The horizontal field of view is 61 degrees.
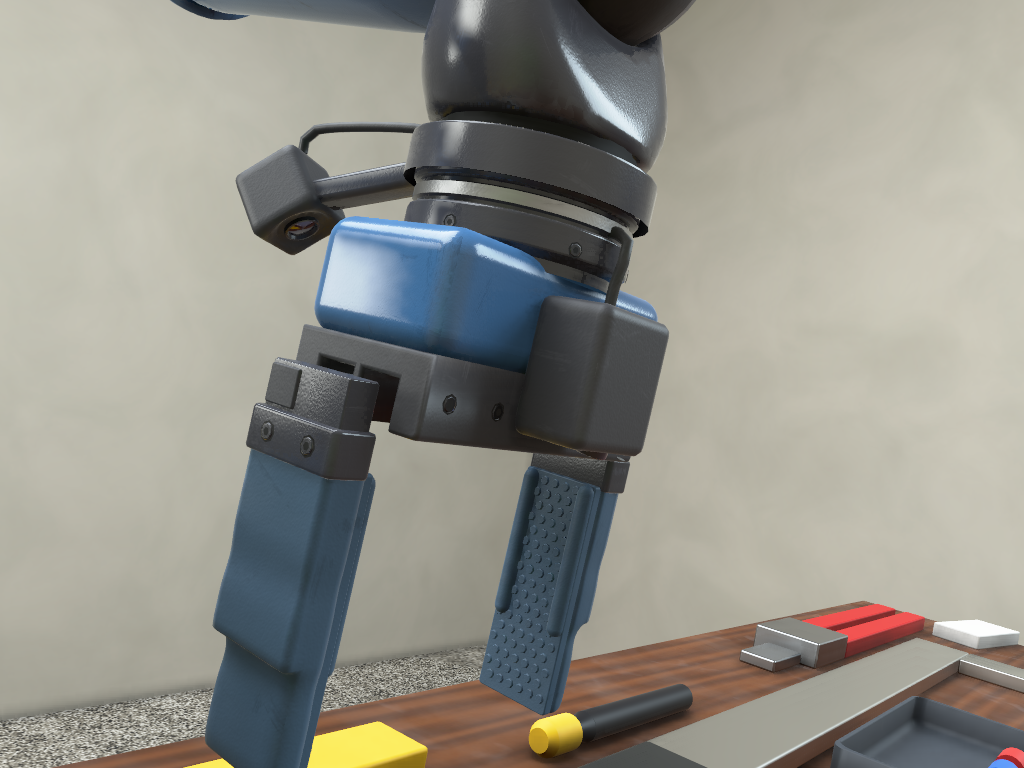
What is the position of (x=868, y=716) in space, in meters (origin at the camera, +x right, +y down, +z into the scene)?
(0.241, 0.225, 0.592)

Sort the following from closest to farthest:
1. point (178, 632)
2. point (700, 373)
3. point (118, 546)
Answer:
point (118, 546)
point (178, 632)
point (700, 373)

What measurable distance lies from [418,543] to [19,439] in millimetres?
1405

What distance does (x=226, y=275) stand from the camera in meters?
2.335

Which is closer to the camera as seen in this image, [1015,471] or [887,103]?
[1015,471]

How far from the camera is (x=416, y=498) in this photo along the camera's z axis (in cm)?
302.3

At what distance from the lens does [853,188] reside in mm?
2873

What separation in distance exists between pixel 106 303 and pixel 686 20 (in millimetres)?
2388

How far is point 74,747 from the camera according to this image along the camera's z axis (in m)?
1.976

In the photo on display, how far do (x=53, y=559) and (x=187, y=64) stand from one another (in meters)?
1.246

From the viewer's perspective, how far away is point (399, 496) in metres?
2.957

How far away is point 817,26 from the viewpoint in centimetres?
302.5

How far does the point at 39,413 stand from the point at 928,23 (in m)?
2.820

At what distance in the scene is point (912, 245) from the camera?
107.71 inches

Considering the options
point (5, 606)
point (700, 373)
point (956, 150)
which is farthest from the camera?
point (700, 373)

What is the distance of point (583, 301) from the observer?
0.693 ft

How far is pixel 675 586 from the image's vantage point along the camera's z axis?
306.5 cm

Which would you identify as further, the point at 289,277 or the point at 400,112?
the point at 400,112

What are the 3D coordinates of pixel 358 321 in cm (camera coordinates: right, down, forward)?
(-3.7, -1.5, 21.1)

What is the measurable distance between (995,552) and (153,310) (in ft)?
7.820

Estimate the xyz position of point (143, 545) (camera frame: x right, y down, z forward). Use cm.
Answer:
(-94.9, 41.6, 225.5)

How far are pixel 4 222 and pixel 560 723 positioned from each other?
6.285ft

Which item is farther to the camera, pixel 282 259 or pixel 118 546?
pixel 282 259
